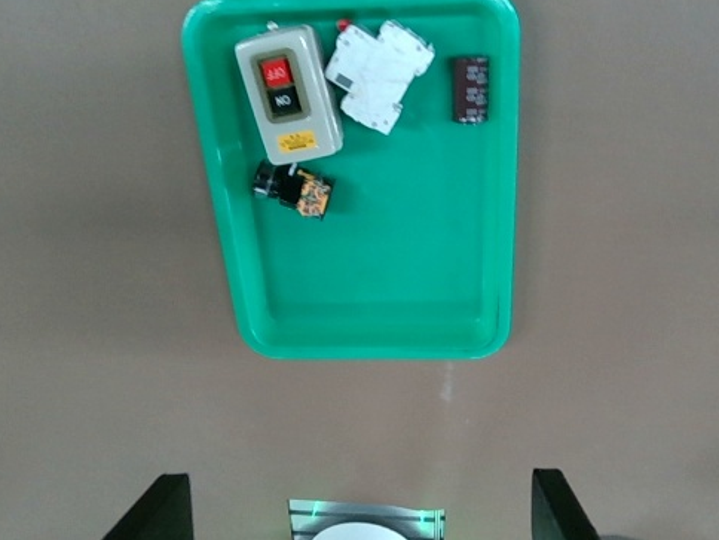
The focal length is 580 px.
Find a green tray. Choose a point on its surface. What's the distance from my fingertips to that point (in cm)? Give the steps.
Where the fingertips would meet: at (365, 481), depth ≈ 16.4 cm
Green tray: at (401, 275), depth ≈ 55.7 cm
Ahead = object depth - fingertip depth = 55.7 - 16.4 = 39.3 cm
Right of the fingertips ≈ 1.1 cm
Down from the fingertips ≈ -5.1 cm
Distance = sqrt(ahead^2 + right^2 + down^2) = sqrt(39.3^2 + 1.1^2 + (-5.1)^2) = 39.6 cm
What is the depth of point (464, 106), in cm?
45.8
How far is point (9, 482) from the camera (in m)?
0.731
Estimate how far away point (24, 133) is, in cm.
52.2
